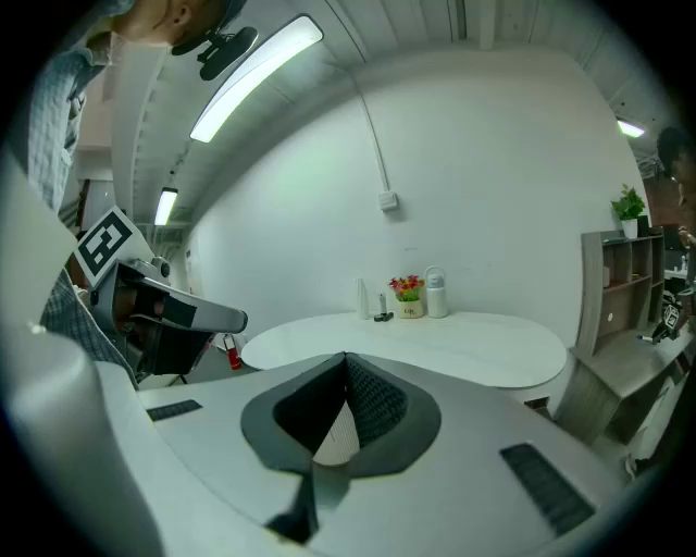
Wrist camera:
**Question:** Which of the point at <386, 223> or the point at <433, 287> is the shorter distance from the camera?
**Answer:** point at <433, 287>

**Question:** Would you say the point at <309, 329> sits under 0.4 m away from the camera? Write 1 for yes and 0 for no.
**Answer:** 0

**Question:** What is the true 3D distance from the point at <433, 287> to the point at <485, 300>? Measure in m. Just the number.
**Answer:** 0.297

**Question:** Give me the range from the camera to the point at <485, 300>. Measure in m. Just the number.
**Answer:** 0.633

**Question:** closer one? the point at <438, 331> / the point at <269, 289>
**Answer:** point at <438, 331>

**Question:** need distance the point at <438, 331> to the point at <269, 289>
Measure in m. Just the number.
**Answer:** 1.228

